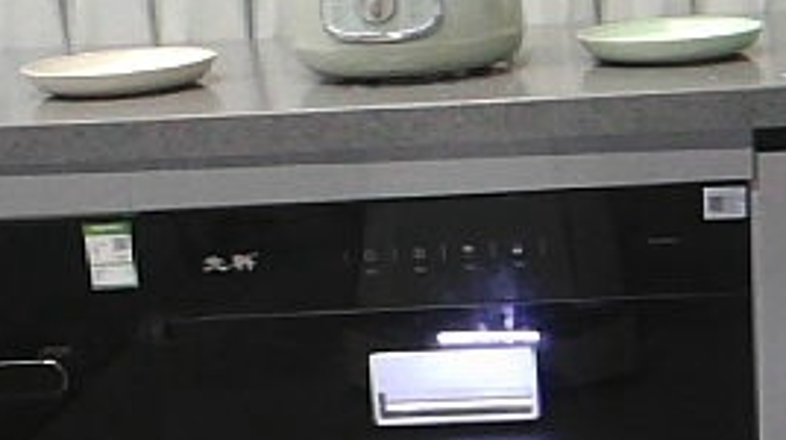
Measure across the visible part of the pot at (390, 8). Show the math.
Physical size ≈ 22.6 cm
Edge pixels: (291, 14), (517, 2)
Apparent size = sqrt((517 - 291)^2 + (14 - 2)^2) = 226 px
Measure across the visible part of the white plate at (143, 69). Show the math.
Physical size ≈ 17.2 cm
Edge pixels: (34, 79), (209, 64)
Apparent size = sqrt((209 - 34)^2 + (79 - 64)^2) = 176 px
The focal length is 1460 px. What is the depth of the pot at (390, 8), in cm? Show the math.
Distance from the camera = focal length * physical size / apparent size = 1460 * 22.6 / 226 = 146.0 cm
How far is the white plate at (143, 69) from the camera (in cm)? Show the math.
Distance from the camera = focal length * physical size / apparent size = 1460 * 17.2 / 176 = 142.7 cm
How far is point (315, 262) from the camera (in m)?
1.397
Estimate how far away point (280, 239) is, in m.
1.391
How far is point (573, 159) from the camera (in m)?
1.358
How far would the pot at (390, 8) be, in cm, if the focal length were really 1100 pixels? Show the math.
Distance from the camera = focal length * physical size / apparent size = 1100 * 22.6 / 226 = 110.0 cm
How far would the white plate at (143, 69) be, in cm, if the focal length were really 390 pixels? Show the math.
Distance from the camera = focal length * physical size / apparent size = 390 * 17.2 / 176 = 38.1 cm
